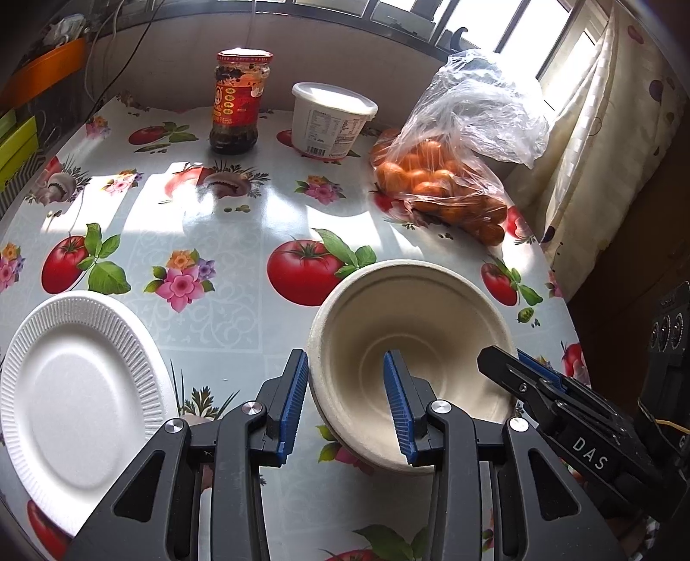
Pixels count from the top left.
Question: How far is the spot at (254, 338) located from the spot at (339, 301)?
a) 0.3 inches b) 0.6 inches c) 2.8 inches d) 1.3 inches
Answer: c

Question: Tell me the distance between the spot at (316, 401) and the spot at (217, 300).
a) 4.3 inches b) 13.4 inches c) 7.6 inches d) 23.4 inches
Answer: a

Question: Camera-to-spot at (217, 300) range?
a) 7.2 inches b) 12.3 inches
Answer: a

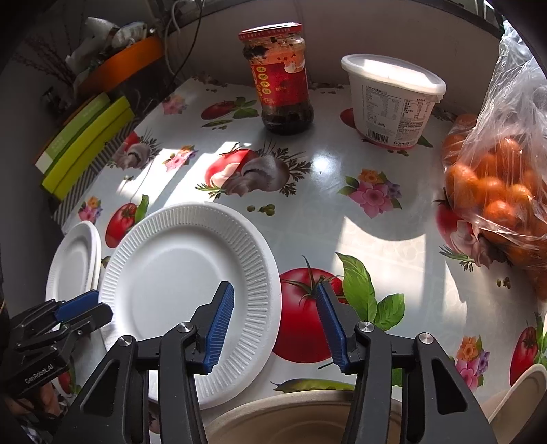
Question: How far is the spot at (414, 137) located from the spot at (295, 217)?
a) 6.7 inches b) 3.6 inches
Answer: a

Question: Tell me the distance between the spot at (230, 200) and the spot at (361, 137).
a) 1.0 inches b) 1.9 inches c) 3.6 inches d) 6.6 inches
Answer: d

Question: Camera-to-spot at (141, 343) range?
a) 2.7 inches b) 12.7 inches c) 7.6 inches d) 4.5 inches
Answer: a

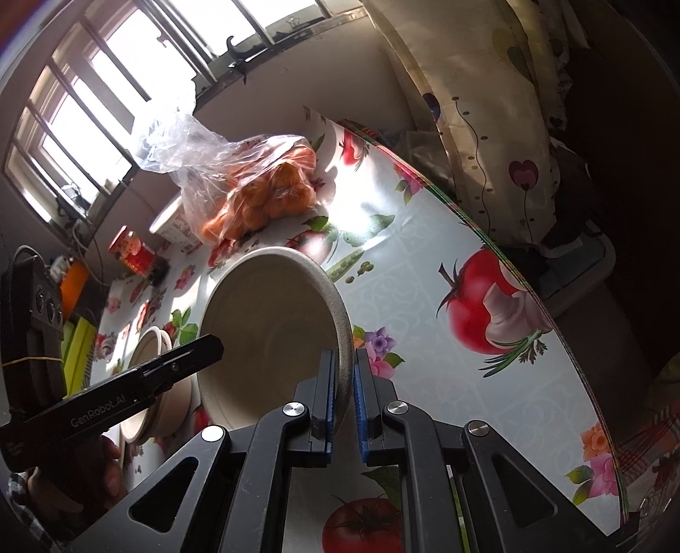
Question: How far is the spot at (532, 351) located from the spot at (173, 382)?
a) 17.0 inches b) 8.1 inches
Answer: b

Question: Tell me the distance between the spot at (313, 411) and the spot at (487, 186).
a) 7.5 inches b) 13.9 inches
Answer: b

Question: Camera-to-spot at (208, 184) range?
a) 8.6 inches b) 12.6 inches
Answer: b

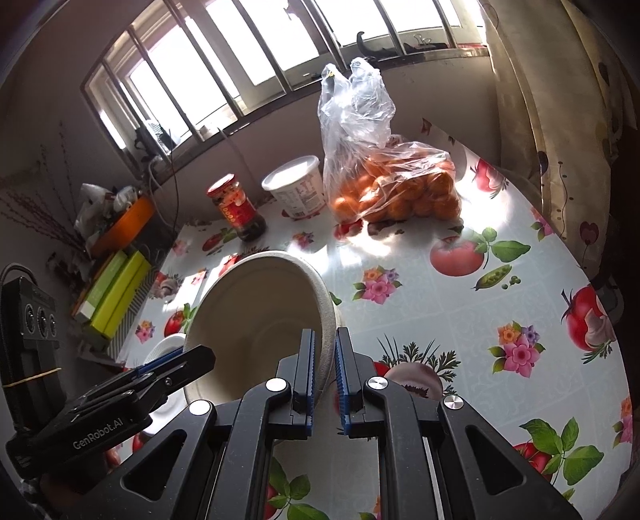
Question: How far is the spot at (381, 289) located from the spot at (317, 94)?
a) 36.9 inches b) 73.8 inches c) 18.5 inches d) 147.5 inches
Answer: c

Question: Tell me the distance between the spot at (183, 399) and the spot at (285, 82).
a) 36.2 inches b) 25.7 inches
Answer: b

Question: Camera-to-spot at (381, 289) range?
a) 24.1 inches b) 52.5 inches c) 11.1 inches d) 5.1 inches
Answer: c

